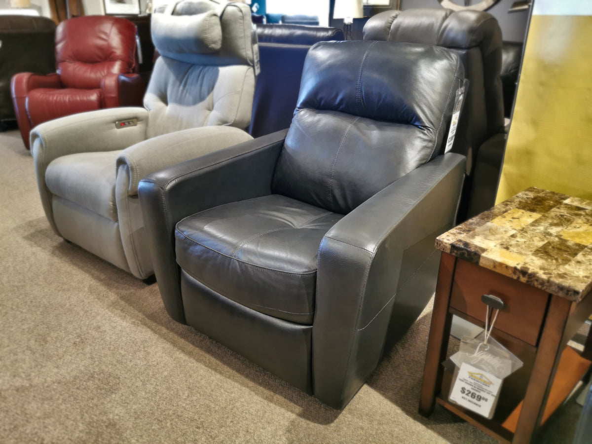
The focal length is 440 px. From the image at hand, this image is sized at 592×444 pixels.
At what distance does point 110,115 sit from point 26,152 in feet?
6.36

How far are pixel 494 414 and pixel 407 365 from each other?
0.32 m

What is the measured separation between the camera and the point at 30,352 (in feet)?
4.85

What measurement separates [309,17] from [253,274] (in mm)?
3661

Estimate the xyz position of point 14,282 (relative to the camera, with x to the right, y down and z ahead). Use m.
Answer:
(-1.20, 0.26, 1.87)

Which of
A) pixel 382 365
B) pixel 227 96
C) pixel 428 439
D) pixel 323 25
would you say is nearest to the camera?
pixel 428 439

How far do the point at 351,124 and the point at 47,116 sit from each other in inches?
105

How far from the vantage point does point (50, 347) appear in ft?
4.93

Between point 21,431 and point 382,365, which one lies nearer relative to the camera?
point 21,431

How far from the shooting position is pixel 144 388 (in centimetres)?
134

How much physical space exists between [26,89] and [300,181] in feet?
9.06

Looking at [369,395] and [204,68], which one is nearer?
[369,395]

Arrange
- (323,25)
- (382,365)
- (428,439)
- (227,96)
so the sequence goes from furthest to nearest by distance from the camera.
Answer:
(323,25)
(227,96)
(382,365)
(428,439)

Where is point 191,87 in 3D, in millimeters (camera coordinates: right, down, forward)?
(-524, -674, 2193)

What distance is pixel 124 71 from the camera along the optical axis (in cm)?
341

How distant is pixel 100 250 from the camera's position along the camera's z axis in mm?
1880

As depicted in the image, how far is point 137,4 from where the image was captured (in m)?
5.02

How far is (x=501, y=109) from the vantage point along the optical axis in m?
1.94

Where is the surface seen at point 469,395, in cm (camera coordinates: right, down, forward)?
(42, 42, 106)

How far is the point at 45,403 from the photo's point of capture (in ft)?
4.22

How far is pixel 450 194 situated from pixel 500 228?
33cm

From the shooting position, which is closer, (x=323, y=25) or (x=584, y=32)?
(x=584, y=32)

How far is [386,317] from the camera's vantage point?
1224 mm
